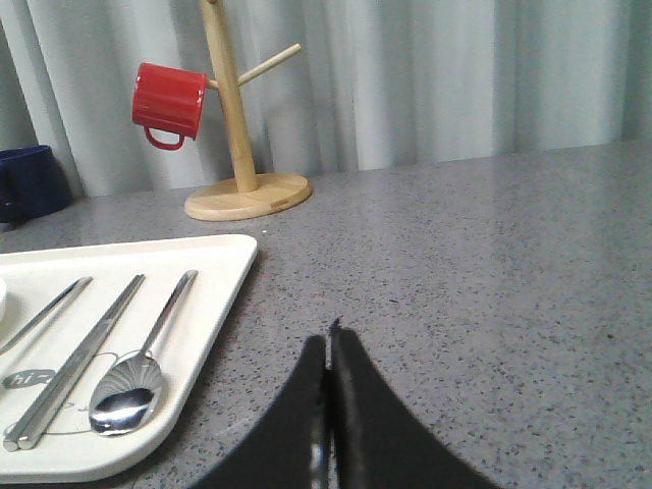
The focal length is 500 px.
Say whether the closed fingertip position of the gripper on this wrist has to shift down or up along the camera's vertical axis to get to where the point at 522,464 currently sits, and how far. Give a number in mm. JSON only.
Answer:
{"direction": "down", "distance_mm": 63}

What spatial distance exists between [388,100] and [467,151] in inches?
4.84

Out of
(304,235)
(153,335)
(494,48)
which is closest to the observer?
(153,335)

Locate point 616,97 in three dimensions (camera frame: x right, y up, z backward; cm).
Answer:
(35.9, 16.5, -61.8)

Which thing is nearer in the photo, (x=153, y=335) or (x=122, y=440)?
(x=122, y=440)

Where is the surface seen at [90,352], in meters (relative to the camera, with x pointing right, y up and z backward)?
(-0.147, -0.076, -0.320)

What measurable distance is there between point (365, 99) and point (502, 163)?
7.37 inches

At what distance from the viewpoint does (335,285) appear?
370 millimetres

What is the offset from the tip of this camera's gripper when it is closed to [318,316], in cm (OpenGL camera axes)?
(-0.6, -2.4, -21.7)

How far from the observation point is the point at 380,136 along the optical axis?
2.124 feet

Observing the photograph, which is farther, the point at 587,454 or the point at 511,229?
the point at 511,229

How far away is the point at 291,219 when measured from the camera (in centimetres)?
51.8

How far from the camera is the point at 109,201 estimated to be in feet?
2.191

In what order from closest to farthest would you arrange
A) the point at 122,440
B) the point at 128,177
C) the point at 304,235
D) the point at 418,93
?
1. the point at 122,440
2. the point at 304,235
3. the point at 418,93
4. the point at 128,177

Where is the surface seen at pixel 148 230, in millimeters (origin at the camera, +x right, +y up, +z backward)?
(-187, 2, -538)

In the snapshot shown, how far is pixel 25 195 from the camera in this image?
2.045 ft

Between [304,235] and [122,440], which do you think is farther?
[304,235]

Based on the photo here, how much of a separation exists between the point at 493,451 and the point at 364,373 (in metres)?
0.153

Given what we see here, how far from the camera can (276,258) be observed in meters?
0.431

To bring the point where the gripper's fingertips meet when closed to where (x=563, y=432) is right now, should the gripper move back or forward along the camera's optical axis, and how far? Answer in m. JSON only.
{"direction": "forward", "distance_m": 0.102}

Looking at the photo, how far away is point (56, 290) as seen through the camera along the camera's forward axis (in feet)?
1.378

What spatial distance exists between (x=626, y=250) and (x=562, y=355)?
0.149 metres

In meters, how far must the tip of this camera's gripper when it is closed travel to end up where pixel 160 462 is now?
0.157

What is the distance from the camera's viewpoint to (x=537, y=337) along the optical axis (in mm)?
283

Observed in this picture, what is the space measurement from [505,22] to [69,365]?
22.35 inches

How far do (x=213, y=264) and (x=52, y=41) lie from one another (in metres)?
0.415

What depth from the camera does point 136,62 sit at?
2.121 feet
